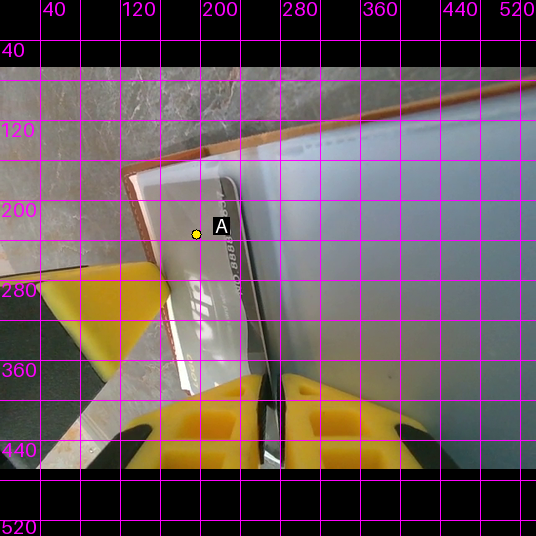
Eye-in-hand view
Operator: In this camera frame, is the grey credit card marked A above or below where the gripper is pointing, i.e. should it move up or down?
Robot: The gripper should go up.
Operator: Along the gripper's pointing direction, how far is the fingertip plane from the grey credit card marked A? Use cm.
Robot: Approx. 2.7 centimeters.
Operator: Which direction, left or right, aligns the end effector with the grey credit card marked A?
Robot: Left, that's it.
